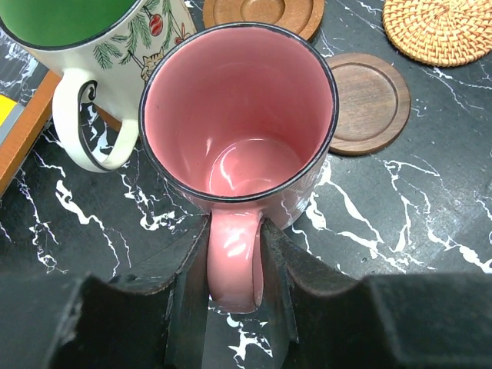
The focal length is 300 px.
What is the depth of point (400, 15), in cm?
25.3
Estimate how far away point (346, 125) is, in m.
0.241
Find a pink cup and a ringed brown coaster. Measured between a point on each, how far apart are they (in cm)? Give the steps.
Pink cup: pixel (240, 103), depth ~ 17.0 cm
Ringed brown coaster: pixel (300, 15), depth ~ 26.4 cm
Gap in the image plane ~ 11.6 cm
Depth gap = 26.4 - 17.0 = 9.4 cm
Distance = sqrt(gap in the image plane**2 + depth gap**2) = sqrt(11.6**2 + 9.4**2) = 14.9 cm
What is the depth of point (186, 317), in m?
0.081
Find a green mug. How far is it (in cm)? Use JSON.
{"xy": [104, 45], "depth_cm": 15.8}
